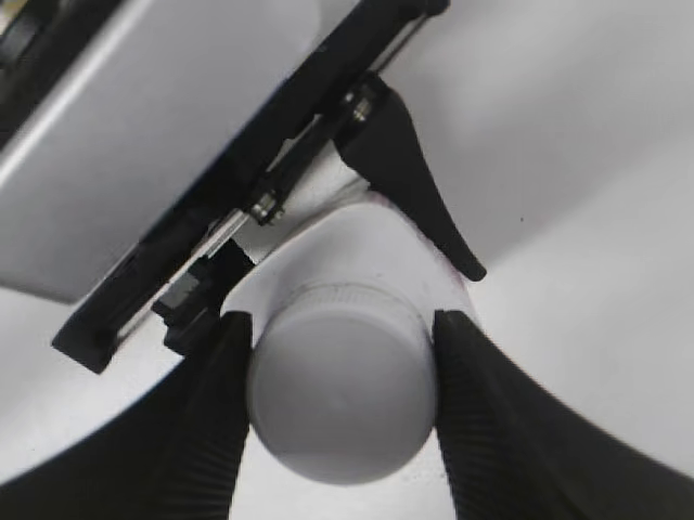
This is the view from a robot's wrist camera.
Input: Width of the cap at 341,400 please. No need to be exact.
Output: 4cm
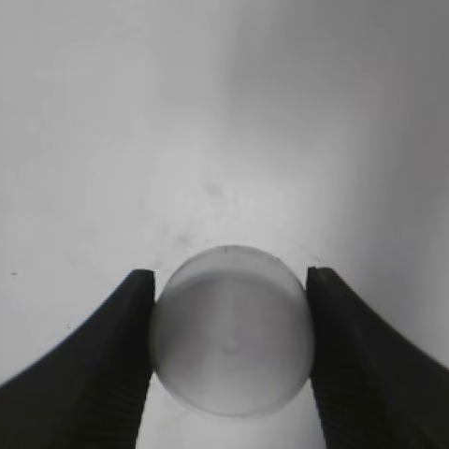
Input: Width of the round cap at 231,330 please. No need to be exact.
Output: 4cm
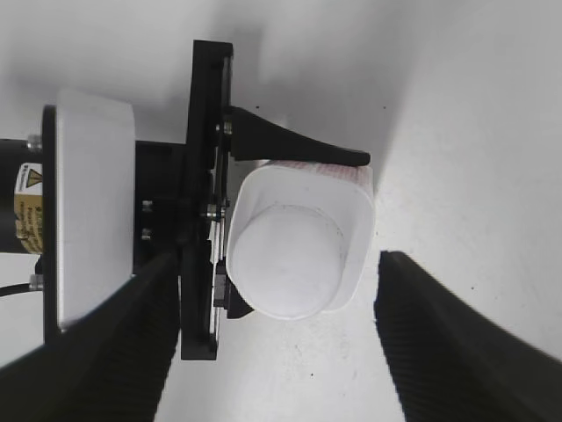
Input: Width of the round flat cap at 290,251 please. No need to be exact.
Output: 4cm
